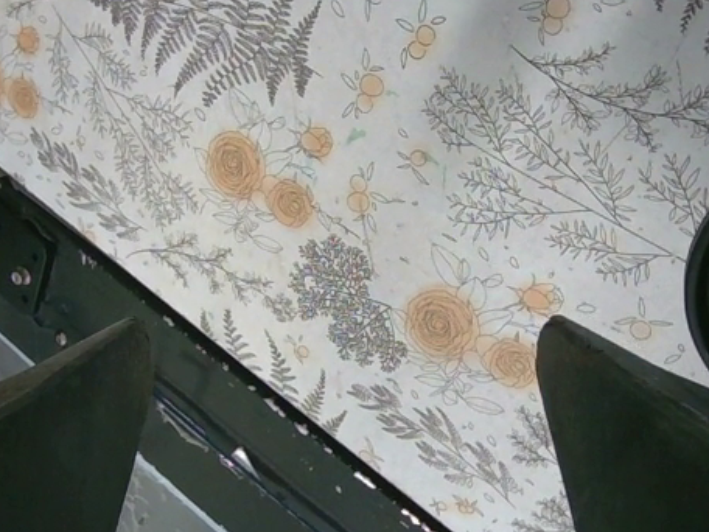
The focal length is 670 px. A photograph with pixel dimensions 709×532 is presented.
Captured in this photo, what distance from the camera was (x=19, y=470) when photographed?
9.0cm

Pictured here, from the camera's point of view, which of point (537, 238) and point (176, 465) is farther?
point (176, 465)

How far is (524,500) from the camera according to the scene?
0.368 metres

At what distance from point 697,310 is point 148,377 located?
150 millimetres

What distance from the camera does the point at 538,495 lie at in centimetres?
36.3

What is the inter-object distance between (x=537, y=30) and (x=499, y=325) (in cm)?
14.3

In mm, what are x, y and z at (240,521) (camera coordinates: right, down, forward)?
(-80, 177, 470)

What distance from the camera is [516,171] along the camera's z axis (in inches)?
12.43

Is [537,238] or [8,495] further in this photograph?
[537,238]

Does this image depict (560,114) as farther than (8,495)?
Yes

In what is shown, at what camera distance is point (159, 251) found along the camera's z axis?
0.433 meters

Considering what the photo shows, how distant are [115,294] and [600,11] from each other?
0.346m

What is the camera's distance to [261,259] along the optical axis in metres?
0.398

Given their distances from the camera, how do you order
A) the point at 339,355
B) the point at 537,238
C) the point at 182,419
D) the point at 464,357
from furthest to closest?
the point at 182,419, the point at 339,355, the point at 464,357, the point at 537,238

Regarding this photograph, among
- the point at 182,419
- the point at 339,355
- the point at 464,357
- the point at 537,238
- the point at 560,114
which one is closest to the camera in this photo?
the point at 560,114

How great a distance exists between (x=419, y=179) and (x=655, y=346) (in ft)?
0.446

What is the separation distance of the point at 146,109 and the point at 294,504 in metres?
0.269

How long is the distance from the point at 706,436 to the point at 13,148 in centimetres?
48.8

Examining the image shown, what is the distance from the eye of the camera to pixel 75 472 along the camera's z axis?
4.24 inches

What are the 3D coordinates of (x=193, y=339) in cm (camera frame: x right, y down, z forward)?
(-10.6, 4.8, 44.3)

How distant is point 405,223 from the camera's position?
349 millimetres

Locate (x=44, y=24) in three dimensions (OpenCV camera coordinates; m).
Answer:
(-0.197, -0.154, 0.418)

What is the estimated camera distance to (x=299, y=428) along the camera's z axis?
42.3 cm
